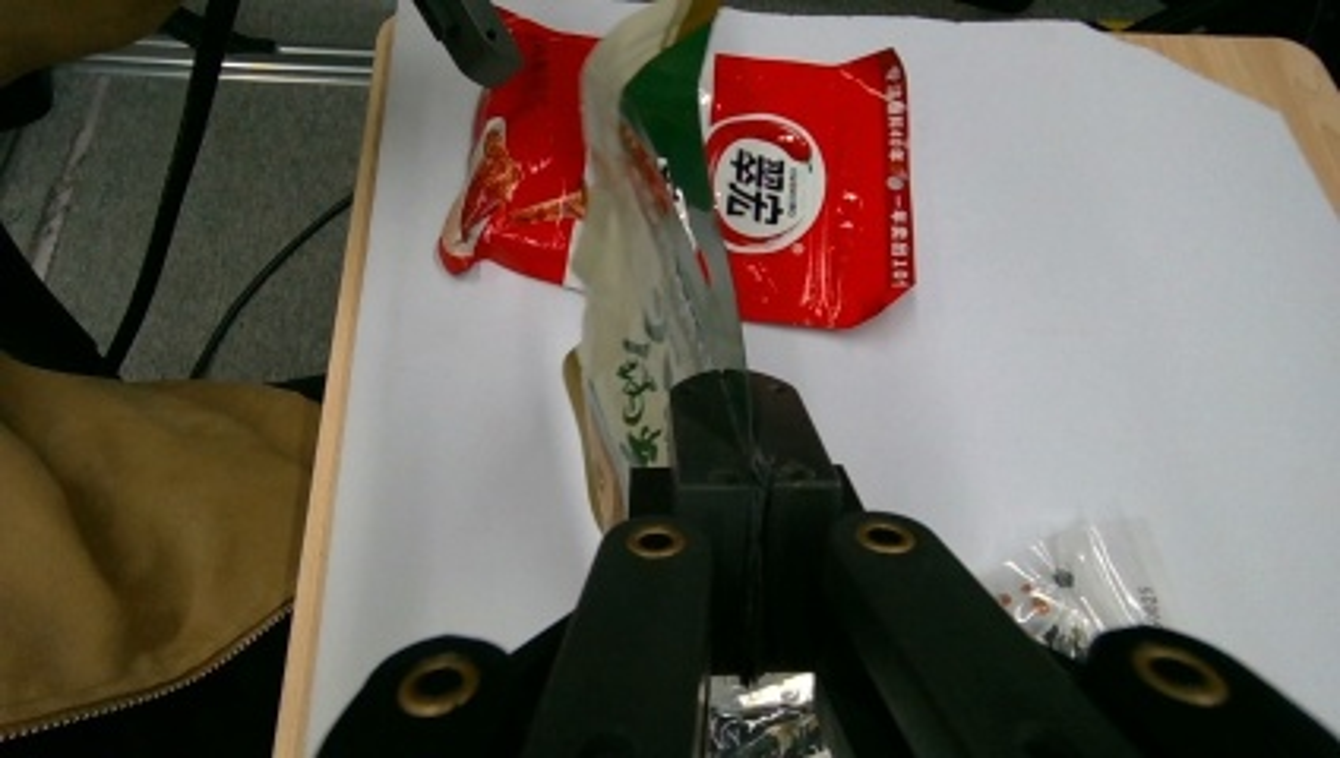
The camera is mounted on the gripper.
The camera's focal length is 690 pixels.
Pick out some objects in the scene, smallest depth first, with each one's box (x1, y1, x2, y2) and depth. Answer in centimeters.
clear plastic packet: [983, 521, 1166, 660], 26.9 cm
tan jacket: [0, 354, 319, 739], 29.9 cm
red snack bag: [439, 13, 913, 328], 34.2 cm

